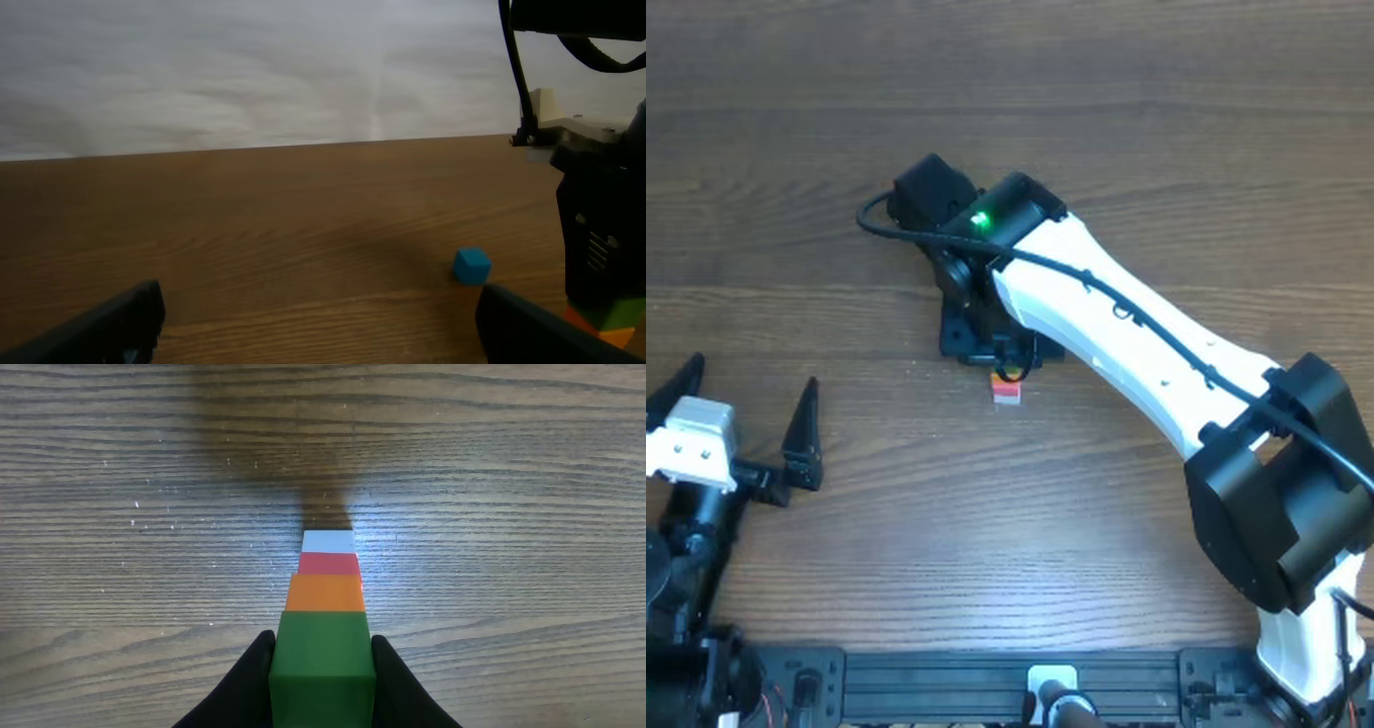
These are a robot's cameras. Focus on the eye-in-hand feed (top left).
- Does a 0.02 m opening suffice to grasp the blue cube at pixel (471, 265) across its width? (yes/no)
- No
- distance from camera to the blue cube at pixel (471, 265)?
- 0.338 m
